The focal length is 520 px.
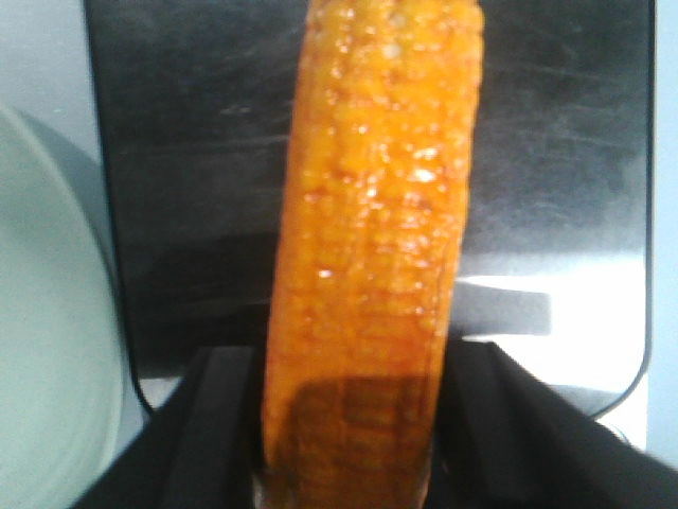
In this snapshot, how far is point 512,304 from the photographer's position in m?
0.14

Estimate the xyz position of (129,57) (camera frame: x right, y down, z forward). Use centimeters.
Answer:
(-5.1, -4.6, 13.0)

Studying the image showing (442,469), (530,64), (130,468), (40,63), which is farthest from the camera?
(40,63)

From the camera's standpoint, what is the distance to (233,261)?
5.35 inches

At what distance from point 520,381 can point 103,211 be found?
13.7 centimetres

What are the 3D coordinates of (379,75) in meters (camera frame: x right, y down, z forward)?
(0.007, -0.027, 0.085)

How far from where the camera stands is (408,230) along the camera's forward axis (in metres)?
0.09

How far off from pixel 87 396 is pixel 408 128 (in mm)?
143

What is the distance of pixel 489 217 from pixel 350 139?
0.196 ft

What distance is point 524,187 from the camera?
13.0cm

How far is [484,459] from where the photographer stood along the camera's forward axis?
0.262 feet

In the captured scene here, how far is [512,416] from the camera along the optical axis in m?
0.09

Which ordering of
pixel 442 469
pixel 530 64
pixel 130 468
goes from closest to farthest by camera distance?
1. pixel 130 468
2. pixel 442 469
3. pixel 530 64

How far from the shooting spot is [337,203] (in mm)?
87

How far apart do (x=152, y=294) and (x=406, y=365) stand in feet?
0.25

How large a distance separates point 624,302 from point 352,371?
0.08 metres

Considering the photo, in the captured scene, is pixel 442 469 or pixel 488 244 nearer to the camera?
pixel 442 469

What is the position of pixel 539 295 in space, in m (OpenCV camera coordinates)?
(0.052, 0.014, 0.134)

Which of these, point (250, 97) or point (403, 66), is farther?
point (250, 97)

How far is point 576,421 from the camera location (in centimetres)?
8.1

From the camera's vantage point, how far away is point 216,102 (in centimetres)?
13.1

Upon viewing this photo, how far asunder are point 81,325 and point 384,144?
13.0 cm
